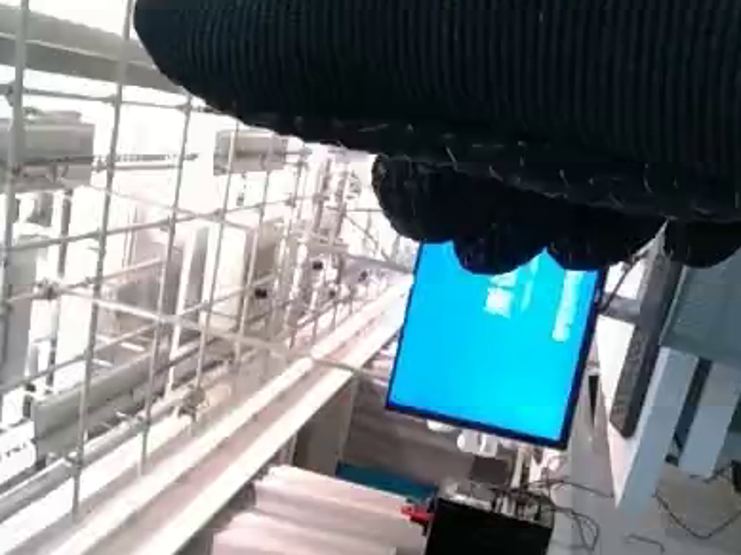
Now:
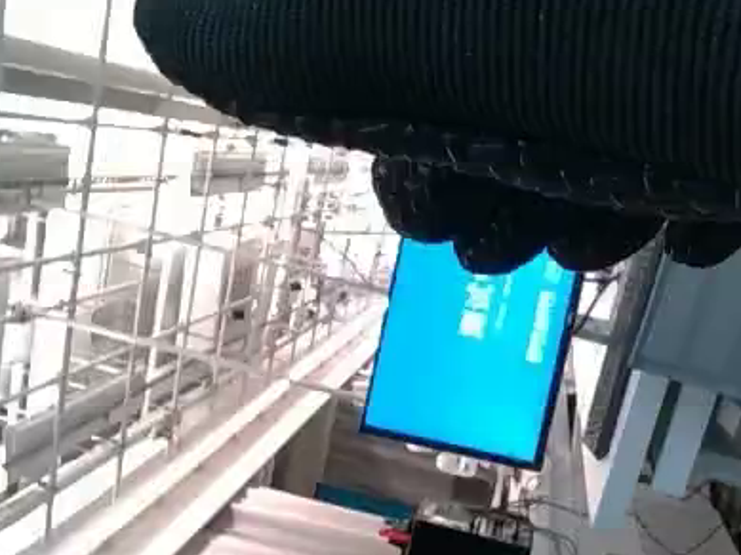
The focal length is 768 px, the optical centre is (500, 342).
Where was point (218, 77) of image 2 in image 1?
on the gripper
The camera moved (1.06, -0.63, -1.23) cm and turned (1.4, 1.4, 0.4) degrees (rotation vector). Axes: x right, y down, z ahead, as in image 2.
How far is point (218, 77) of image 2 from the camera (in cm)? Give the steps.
Match in image 1: it moves with the camera, so can't triangulate
Depth by eye ~ 8.1 cm
